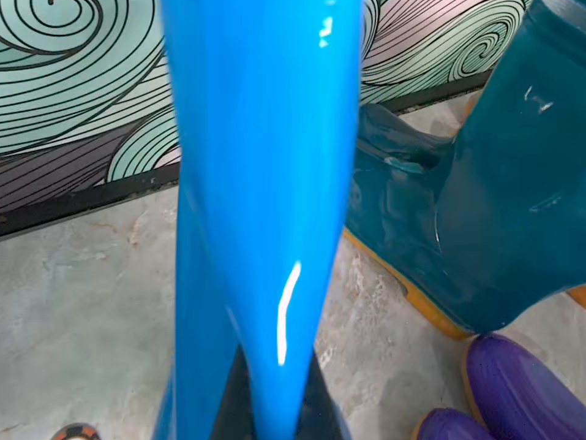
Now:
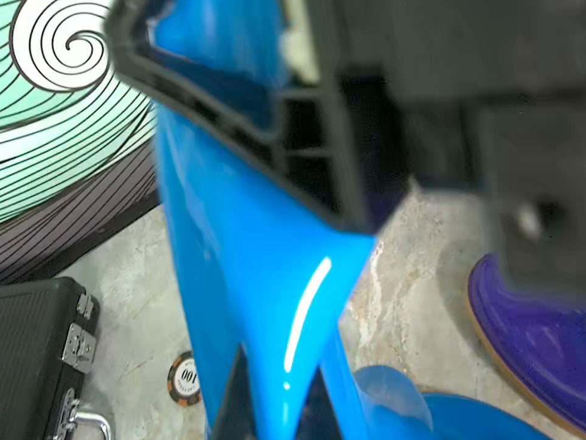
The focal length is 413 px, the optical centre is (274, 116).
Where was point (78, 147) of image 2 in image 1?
[10, 117]
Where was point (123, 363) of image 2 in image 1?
out of view
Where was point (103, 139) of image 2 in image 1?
[46, 117]
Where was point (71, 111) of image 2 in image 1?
[21, 74]
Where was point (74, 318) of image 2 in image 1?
out of view
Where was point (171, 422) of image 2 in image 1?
out of view
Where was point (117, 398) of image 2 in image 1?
out of view
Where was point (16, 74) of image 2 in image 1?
out of view
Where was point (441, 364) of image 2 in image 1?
out of view
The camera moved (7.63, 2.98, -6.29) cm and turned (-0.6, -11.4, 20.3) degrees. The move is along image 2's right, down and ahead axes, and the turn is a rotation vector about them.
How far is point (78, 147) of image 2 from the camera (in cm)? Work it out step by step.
Same point in image 1: (10, 117)
Lens distortion: small
Without the rotation = (10, 117) rotated by (0.6, 11.4, -20.3) degrees = (127, 182)
Shift in x = 127 - 78 = 49 px
Pixels from centre = 127 - 274 = -147 px
Depth = (focal length · move right - pixels from centre · move ahead) / shift = (413 · 7.63 - (-147) · (-6.29)) / 49 = (3151.19 - 924.63) / 49 = 2226.56 / 49 = 45.4 cm
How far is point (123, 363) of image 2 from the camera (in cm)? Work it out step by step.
Same point in image 1: out of view, so can't triangulate
Estimated depth ≈ 37.6 cm
